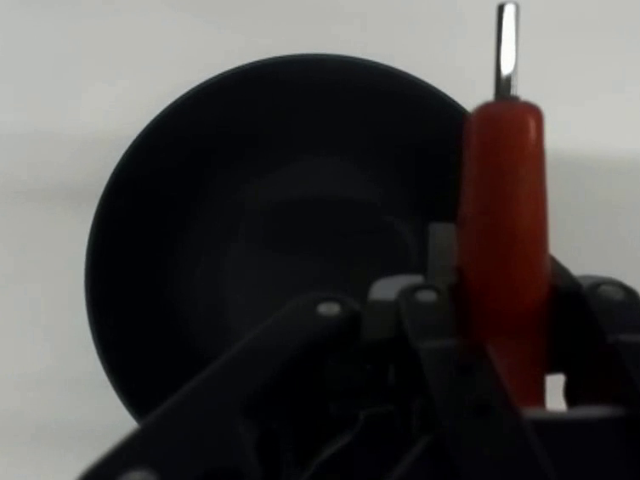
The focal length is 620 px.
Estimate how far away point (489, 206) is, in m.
0.138
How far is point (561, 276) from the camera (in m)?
0.143
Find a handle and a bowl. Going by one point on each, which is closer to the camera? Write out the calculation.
Handle: at (503, 198), depth ≈ 13.7 cm
Bowl: at (176, 198), depth ≈ 30.0 cm
Compare the depths: 13.7 < 30.0
Closer to the camera: handle
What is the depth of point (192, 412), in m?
0.092
